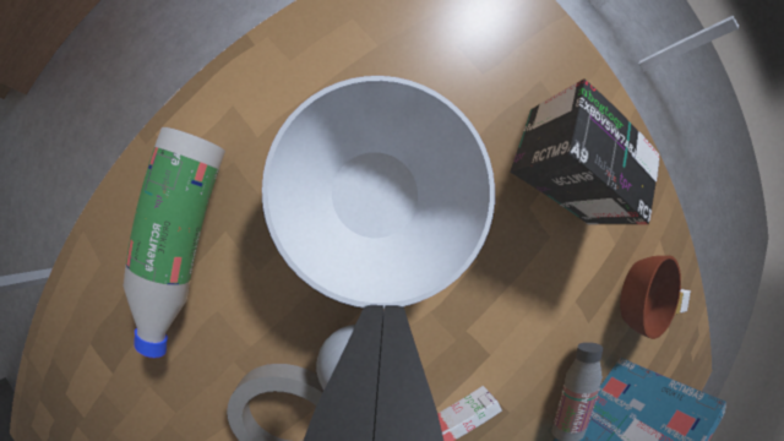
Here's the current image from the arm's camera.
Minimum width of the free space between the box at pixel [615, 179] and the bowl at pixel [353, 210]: 4.9 cm
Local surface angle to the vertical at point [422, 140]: 42 deg
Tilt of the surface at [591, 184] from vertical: 0 deg
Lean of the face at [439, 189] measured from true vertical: 44 deg
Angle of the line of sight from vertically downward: 9 deg
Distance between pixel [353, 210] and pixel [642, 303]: 32.8 cm
